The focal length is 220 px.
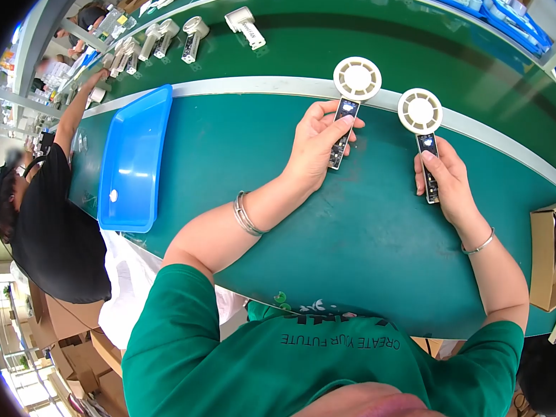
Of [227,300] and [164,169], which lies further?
[227,300]

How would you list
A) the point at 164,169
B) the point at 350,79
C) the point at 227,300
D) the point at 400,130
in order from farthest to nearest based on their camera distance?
the point at 227,300
the point at 164,169
the point at 400,130
the point at 350,79

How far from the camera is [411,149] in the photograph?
286mm

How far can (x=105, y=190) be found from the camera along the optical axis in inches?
18.38

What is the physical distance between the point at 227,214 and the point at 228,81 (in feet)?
0.93

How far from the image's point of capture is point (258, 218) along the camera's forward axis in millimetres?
290

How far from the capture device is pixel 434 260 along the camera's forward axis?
261 mm

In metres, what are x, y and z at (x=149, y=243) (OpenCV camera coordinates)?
(-0.283, 0.074, 0.412)

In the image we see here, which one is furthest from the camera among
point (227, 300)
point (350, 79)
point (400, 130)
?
point (227, 300)

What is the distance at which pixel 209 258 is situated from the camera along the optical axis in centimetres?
29.5

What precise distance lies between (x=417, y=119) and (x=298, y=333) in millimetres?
291

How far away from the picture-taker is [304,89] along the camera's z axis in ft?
1.10

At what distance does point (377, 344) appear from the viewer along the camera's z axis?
7.78 inches

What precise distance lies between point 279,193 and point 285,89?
0.21 metres

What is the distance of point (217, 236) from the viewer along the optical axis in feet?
0.96

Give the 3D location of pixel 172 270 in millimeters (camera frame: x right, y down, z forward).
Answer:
(-142, 80, 259)

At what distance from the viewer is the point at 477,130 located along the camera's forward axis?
0.24 meters

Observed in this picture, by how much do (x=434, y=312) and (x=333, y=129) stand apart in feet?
1.04

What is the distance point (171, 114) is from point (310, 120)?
13.38 inches

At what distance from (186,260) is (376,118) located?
0.35m

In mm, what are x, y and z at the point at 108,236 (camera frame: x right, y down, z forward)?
(-511, 78, 504)
